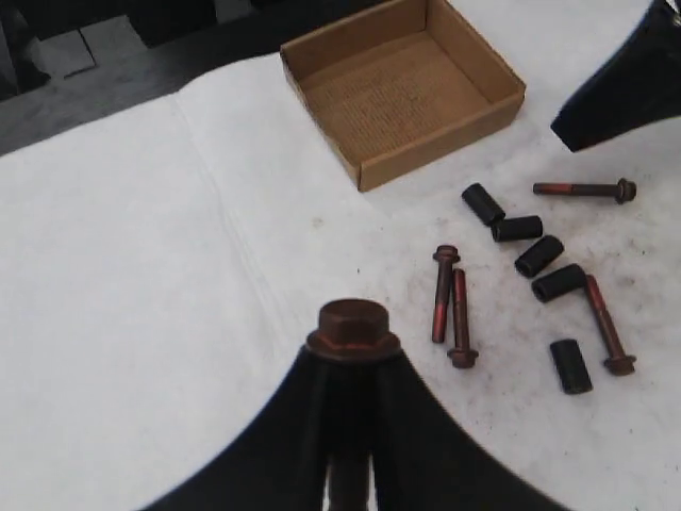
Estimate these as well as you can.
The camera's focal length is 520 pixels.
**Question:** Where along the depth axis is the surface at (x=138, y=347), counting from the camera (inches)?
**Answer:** I'd estimate 14.9 in.

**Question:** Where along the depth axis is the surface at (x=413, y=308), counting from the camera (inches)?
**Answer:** I'd estimate 15.0 in.

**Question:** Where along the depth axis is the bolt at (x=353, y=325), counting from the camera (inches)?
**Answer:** I'd estimate 4.2 in.

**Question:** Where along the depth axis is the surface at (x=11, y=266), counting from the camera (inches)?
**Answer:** I'd estimate 16.4 in.

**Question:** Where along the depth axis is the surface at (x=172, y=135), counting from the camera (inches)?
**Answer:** I'd estimate 18.6 in.

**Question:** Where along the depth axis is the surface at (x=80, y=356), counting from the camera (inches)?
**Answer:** I'd estimate 14.8 in.

